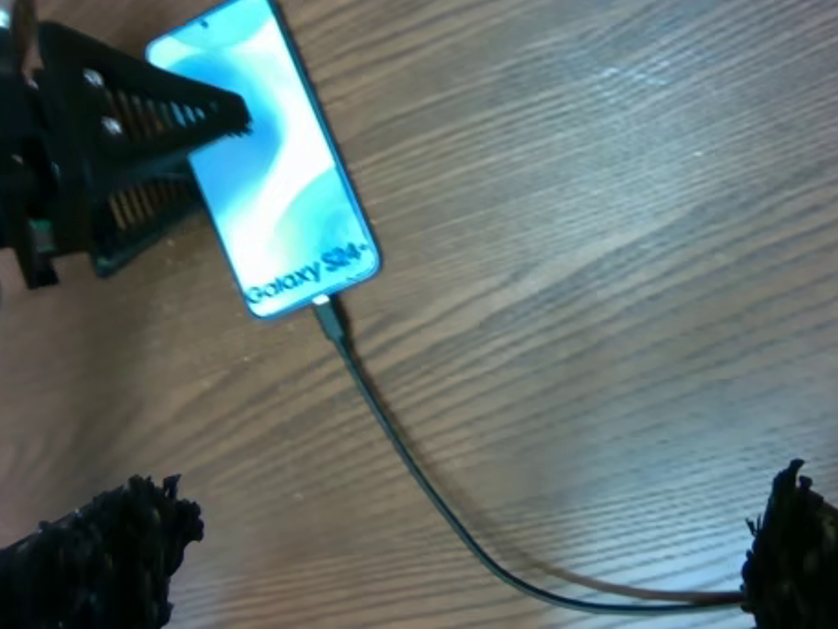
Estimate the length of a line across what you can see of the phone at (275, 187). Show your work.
True span ~ 15.9 cm
Edge pixels: (204, 13), (319, 296)
Span in the image = sqrt((319 - 204)**2 + (296 - 13)**2) = 305 px
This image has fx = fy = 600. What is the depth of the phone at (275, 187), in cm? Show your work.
Distance = focal length * true span / span in the image = 600 * 15.9 / 305 = 31.3 cm
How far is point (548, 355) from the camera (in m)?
0.288
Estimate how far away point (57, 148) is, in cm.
21.6
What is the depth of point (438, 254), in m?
0.298
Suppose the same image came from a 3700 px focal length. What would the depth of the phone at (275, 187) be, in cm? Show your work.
Distance = focal length * true span / span in the image = 3700 * 15.9 / 305 = 192.9 cm
